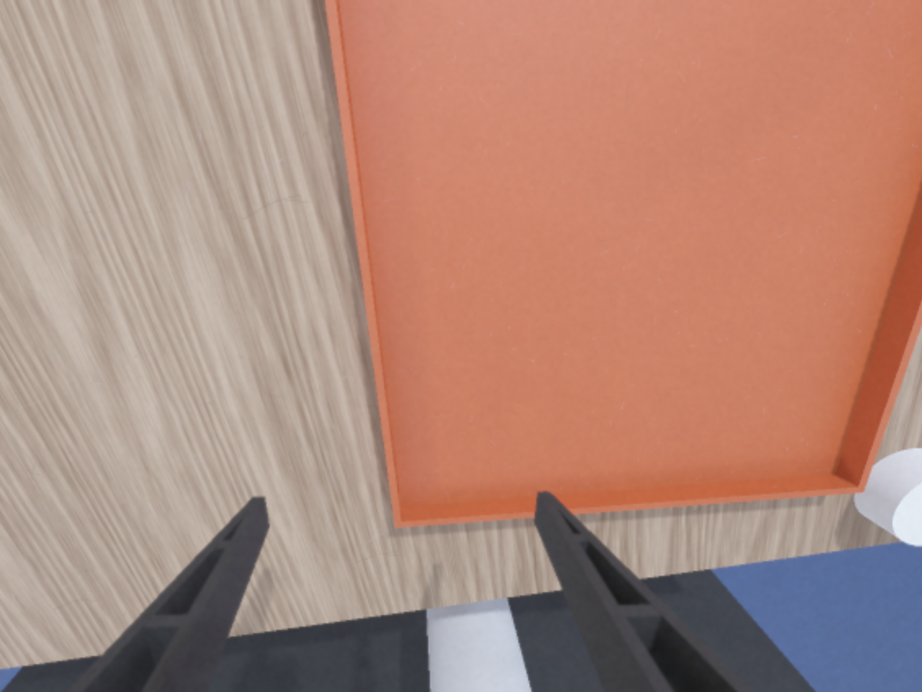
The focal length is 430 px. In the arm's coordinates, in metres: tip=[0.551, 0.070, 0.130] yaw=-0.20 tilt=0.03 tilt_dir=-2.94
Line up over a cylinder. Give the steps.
Cylinder: at (898, 496)
Going straight down, the gripper lands at: (404, 408)
Gap right in the image ≈ 0.245 m
Gap up in the image ≈ -0.044 m
Image right, in the arm's axes = (cos(yaw), sin(yaw)) = (cos(-0.20), sin(-0.20)) = (0.980, -0.199)
Image up, in the arm's axes = (-sin(yaw), cos(yaw)) = (0.199, 0.980)
Move = gap right × image right + gap up × image up = 0.245 × (0.980, -0.199) + (-0.044) × (0.199, 0.980) = (0.231, -0.092) m
Goal = tip + move = (0.551, 0.070) + (0.231, -0.092) = (0.782, -0.022) m
Distance to move = √(0.231² + (-0.092)²) = 0.249 m
Lined up to begin with (within 0.02 m)? 0.249 ≥ 0.02, so no
